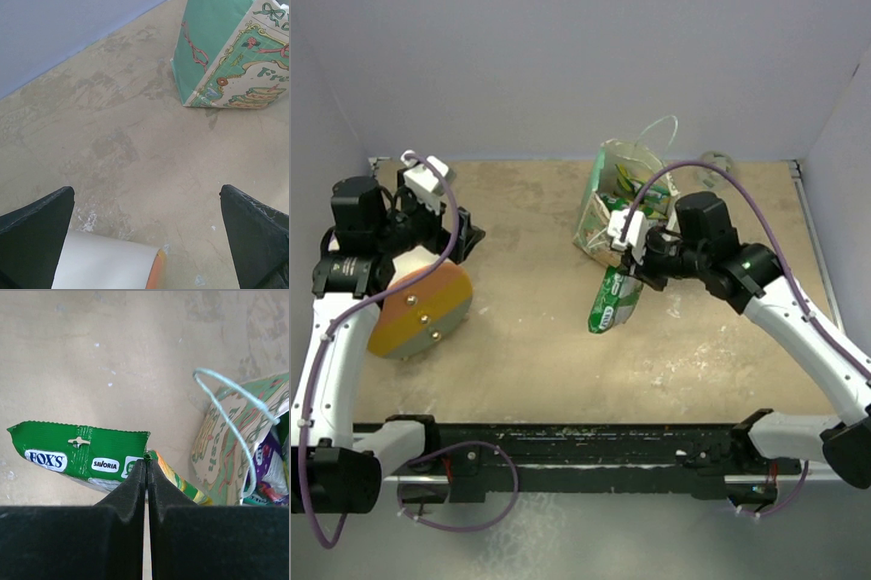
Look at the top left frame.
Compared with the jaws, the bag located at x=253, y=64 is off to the right.
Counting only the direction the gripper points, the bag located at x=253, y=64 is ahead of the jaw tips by 240 millimeters.
